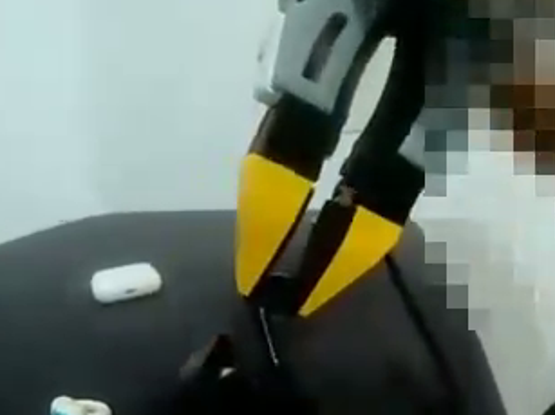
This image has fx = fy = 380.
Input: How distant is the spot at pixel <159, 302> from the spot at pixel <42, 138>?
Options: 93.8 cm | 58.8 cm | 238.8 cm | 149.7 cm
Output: 58.8 cm
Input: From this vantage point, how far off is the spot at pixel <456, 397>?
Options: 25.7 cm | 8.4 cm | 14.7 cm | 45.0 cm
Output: 14.7 cm
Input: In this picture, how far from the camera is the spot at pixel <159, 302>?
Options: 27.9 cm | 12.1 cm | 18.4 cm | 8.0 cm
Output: 27.9 cm
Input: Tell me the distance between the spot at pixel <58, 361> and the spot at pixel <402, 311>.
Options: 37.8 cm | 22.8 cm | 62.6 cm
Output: 22.8 cm
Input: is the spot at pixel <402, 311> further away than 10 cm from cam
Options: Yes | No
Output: Yes
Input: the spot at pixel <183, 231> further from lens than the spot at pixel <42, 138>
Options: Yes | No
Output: No
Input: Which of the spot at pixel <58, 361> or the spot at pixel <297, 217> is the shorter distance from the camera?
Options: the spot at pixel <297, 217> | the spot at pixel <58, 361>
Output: the spot at pixel <297, 217>
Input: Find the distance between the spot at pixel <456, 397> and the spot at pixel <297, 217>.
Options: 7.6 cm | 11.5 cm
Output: 11.5 cm
